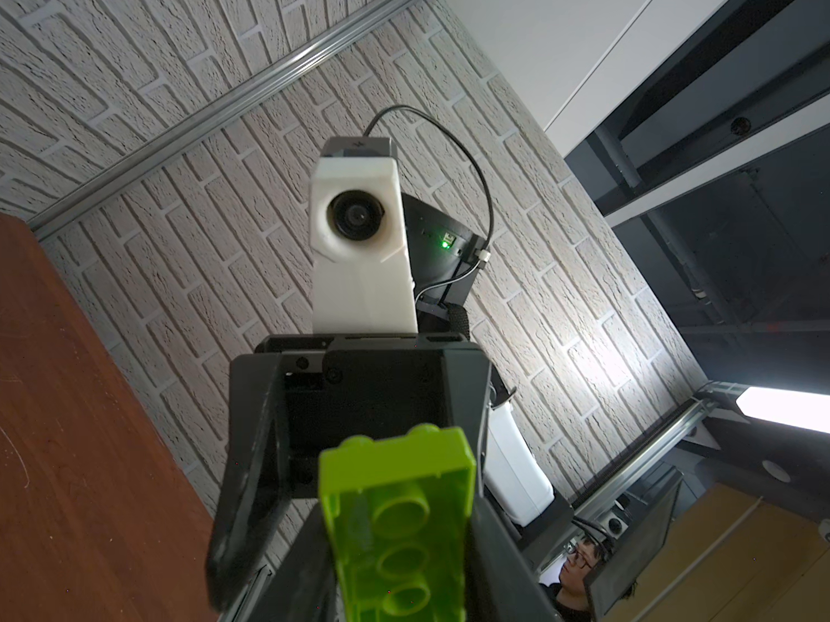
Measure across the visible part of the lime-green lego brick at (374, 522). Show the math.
True size ≈ 2.9 cm
Opposite edges: (325, 522), (466, 522)
Size in pixels = 466 - 325 = 141 px
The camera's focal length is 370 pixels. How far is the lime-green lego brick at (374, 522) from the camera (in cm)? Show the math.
Depth = focal length · true size / size in pixels = 370 · 2.9 / 141 = 7.6 cm
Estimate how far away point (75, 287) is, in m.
0.705
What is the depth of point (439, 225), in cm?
25.5
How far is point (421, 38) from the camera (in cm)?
82.8
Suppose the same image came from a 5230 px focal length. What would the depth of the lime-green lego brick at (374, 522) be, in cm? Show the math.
Depth = focal length · true size / size in pixels = 5230 · 2.9 / 141 = 107.6 cm
